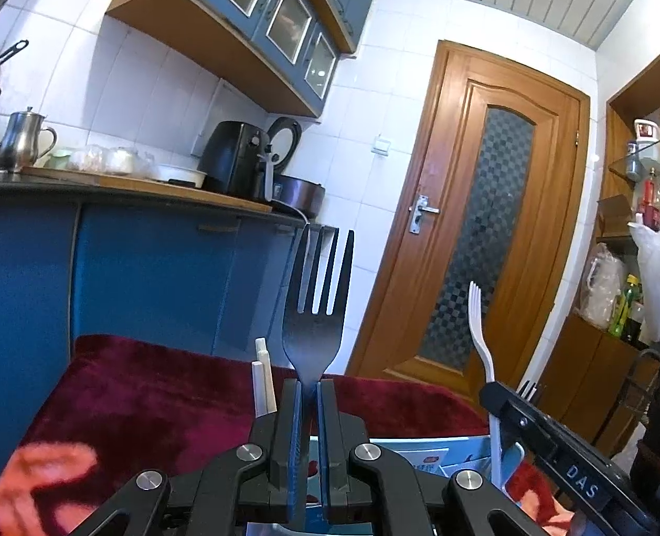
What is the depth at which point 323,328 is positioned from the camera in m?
0.13

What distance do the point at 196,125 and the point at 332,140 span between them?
2.200 ft

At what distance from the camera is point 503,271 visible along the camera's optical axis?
1.35 m

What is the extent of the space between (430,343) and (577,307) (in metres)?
0.73

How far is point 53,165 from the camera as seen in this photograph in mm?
578

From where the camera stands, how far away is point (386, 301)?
4.882 feet

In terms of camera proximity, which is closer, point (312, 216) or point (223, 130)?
point (223, 130)

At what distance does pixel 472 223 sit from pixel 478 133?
0.44m

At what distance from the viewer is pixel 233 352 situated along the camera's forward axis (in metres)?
0.99

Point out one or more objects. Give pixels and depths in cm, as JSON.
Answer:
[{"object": "black fork", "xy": [314, 334], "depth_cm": 12.8}]

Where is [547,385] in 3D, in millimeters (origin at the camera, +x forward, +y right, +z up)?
(1118, 966, -477)

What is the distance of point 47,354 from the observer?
34.6 centimetres

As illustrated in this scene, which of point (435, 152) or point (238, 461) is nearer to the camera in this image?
point (238, 461)

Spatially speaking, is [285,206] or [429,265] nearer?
[285,206]

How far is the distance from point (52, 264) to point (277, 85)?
1139 mm

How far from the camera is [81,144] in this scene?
0.70m

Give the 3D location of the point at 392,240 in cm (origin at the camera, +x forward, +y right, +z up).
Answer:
(147.3, 28.5, 12.9)

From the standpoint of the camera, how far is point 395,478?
64 mm
